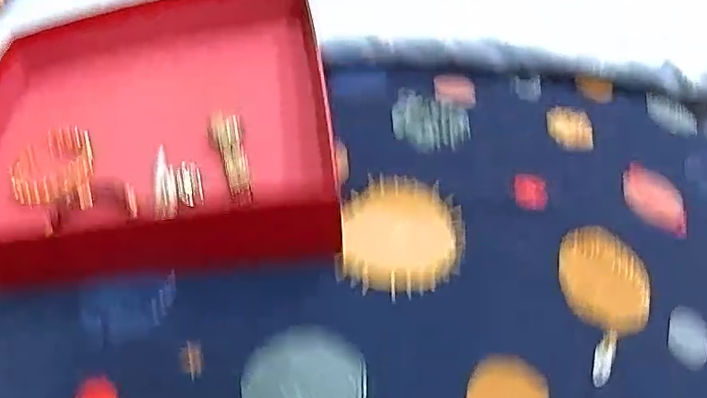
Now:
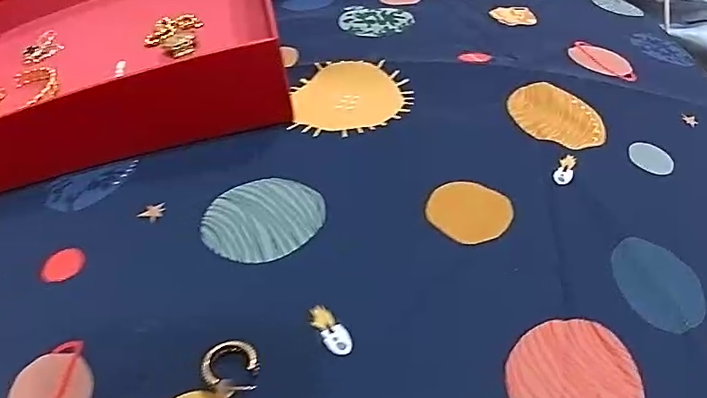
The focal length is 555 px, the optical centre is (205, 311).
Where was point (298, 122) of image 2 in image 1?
[346, 261]
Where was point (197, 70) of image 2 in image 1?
[251, 209]
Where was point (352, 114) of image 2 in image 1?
[402, 257]
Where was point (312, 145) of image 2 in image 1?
[360, 305]
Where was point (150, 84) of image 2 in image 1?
[199, 217]
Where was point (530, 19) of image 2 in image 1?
[588, 141]
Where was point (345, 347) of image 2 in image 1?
out of view
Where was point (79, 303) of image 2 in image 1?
out of view
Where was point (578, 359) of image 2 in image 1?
out of view
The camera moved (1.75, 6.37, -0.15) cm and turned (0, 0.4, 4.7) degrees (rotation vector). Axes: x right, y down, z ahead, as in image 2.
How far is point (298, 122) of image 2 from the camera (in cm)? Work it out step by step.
Same point in image 1: (346, 261)
Lens distortion: too large to triangulate
Depth: about 25.7 cm
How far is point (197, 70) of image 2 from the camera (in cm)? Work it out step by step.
Same point in image 1: (251, 209)
Lens distortion: too large to triangulate
Depth: about 23.2 cm
